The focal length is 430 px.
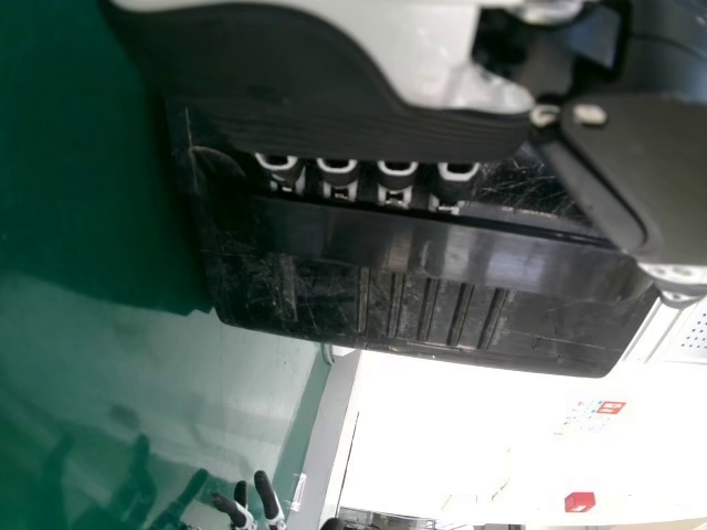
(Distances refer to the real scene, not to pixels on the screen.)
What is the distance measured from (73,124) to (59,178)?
0.064 ft

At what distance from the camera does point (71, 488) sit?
138 mm

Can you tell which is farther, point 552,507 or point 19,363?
point 552,507

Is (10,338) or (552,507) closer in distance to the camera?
(10,338)

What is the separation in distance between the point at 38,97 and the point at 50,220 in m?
0.041

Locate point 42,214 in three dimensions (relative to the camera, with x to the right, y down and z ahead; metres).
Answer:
(-0.104, -0.013, 0.118)

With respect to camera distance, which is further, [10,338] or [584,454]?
[584,454]

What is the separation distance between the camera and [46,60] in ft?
0.348

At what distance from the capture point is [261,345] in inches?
14.25

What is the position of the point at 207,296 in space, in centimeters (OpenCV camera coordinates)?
(-9.3, 2.5, 25.1)

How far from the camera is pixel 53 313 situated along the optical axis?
0.128 metres

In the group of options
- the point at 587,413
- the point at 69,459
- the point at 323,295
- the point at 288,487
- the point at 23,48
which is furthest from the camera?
the point at 587,413

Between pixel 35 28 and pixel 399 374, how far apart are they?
0.816 metres

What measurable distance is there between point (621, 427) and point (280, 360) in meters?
0.806

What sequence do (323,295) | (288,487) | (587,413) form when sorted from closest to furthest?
(323,295), (288,487), (587,413)

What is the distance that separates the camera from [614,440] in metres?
0.832

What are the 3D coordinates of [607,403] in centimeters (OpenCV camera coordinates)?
(50.1, 30.7, 77.7)

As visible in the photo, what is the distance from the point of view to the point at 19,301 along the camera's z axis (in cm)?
11.1

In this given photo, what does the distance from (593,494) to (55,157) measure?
122.0 centimetres

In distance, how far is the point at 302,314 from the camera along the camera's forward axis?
221 millimetres

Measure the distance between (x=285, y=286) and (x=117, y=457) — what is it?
0.386 ft

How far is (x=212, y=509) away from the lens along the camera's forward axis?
288mm

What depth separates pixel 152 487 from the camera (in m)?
0.203
